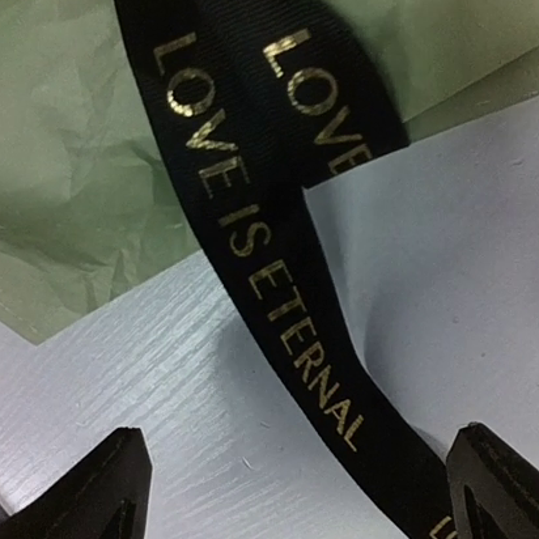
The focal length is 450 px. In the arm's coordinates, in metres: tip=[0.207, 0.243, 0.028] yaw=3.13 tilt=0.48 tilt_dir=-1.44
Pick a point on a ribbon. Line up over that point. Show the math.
Ribbon: pixel (268, 266)
Where the gripper would land: (311, 419)
Offset right in the image ≈ -0.009 m
Offset up in the image ≈ 0.043 m
Image right, in the arm's axes = (cos(yaw), sin(yaw)) = (cos(3.13), sin(3.13)) = (-1.000, 0.012)
Image up, in the arm's axes = (-sin(yaw), cos(yaw)) = (-0.012, -1.000)
Move = offset right × image right + offset up × image up = -0.009 × (-1.000, 0.012) + 0.043 × (-0.012, -1.000) = (0.008, -0.043) m
New position = tip + move = (0.207, 0.243) + (0.008, -0.043) = (0.215, 0.200) m
Length of the move = √(0.008² + (-0.043)²) = 0.044 m
Lined up before the move (within 0.02 m)? 0.044 ≥ 0.02, so no
